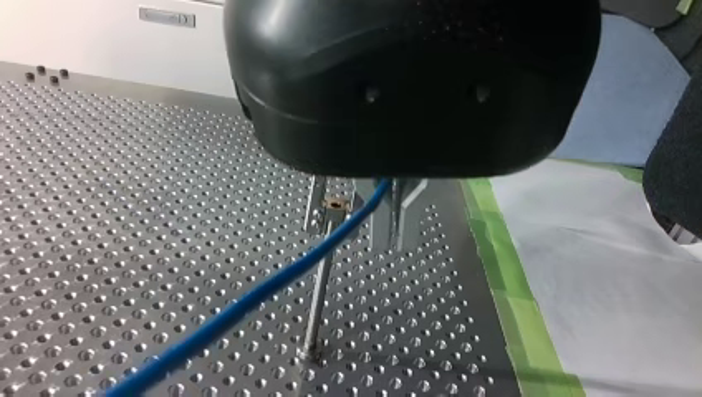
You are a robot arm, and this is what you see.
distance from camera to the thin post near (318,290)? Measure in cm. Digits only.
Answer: 32.0
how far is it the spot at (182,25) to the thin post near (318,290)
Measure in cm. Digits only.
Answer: 95.0
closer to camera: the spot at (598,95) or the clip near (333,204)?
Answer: clip near (333,204)
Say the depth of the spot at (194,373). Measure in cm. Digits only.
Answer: 32.2
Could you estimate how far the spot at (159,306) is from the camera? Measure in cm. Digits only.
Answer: 36.7
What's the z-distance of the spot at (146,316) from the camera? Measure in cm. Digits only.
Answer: 35.4
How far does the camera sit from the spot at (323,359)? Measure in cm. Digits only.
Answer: 35.0
